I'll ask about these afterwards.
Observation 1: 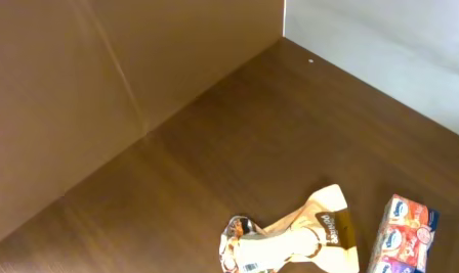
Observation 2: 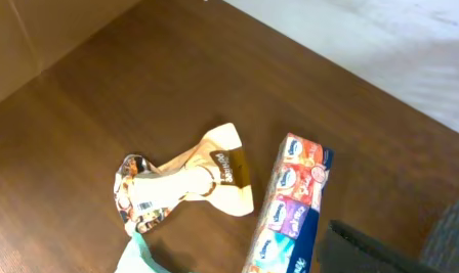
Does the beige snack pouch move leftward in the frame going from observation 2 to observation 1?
No.
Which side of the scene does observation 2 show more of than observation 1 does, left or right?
Right.
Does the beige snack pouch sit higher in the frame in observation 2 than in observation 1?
Yes.
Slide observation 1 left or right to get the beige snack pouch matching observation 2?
Left.
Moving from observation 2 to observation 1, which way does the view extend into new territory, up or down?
Up.
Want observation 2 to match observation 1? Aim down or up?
Up.
